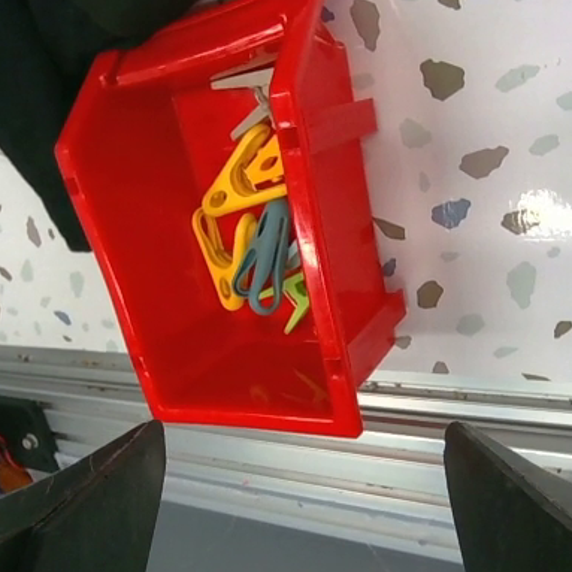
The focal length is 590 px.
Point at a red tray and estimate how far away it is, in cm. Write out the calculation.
Position in the image: (145, 144)
Edges: (109, 287), (367, 191)
Span in the image = √((367 - 109)² + (287 - 191)²) = 275 px
Actual span ≈ 12.8 cm
Distance = focal length · actual span / span in the image = 590 · 12.8 / 275 = 27.5 cm
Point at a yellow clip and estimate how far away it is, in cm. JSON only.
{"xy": [232, 193], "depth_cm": 29.5}
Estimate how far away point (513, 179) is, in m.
0.25
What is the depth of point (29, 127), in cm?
28.5
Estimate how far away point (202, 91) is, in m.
0.29
